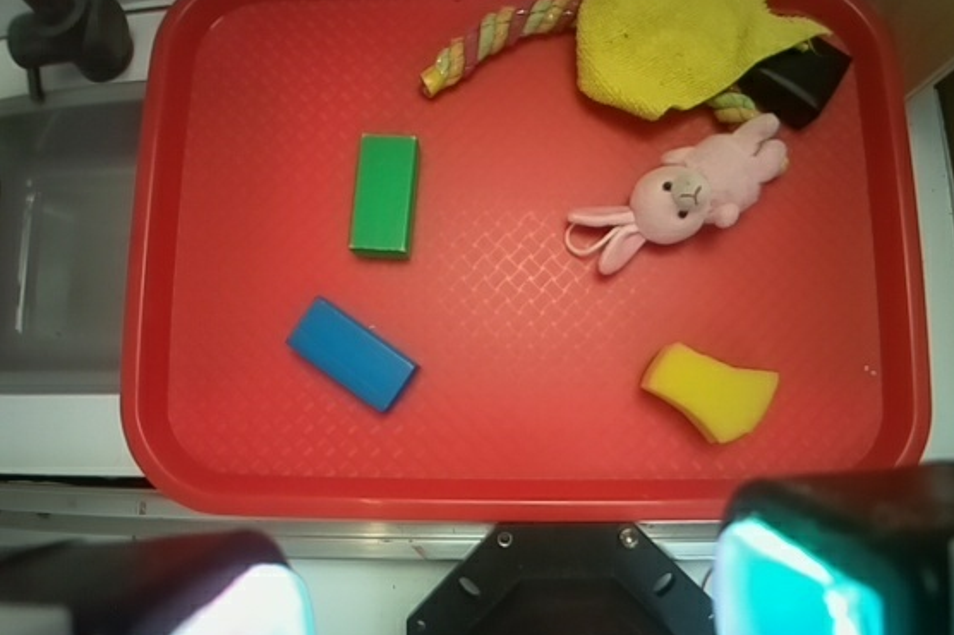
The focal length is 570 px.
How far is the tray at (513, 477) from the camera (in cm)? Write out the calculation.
True size ≈ 40.0 cm
Edge pixels: (132, 235), (917, 235)
Size in pixels = 917 - 132 = 785 px
Depth = focal length · true size / size in pixels = 570 · 40.0 / 785 = 29.0 cm
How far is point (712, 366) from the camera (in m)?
0.261
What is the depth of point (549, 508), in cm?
26.6
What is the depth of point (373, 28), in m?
0.297
